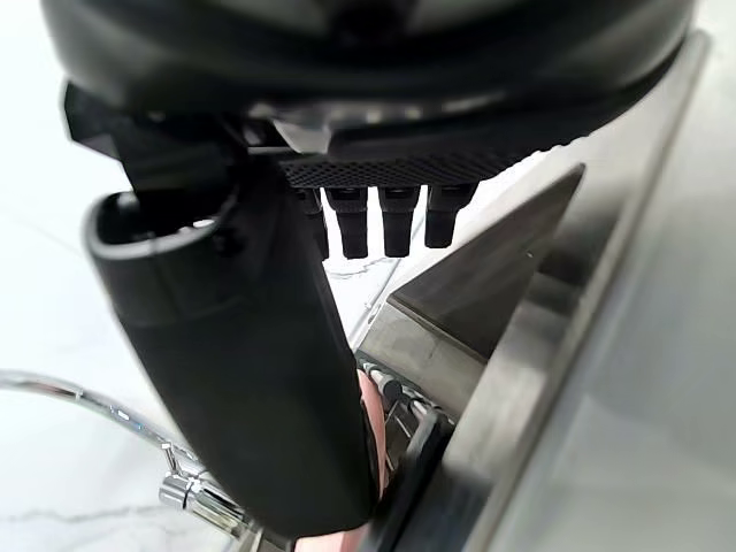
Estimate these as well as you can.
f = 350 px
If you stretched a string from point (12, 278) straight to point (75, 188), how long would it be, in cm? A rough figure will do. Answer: 15 centimeters
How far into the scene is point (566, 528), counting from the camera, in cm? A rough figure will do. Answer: The depth is 5 centimeters.
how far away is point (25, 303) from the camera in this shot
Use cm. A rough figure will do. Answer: 47 centimeters from the camera.
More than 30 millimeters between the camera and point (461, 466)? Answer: Yes.
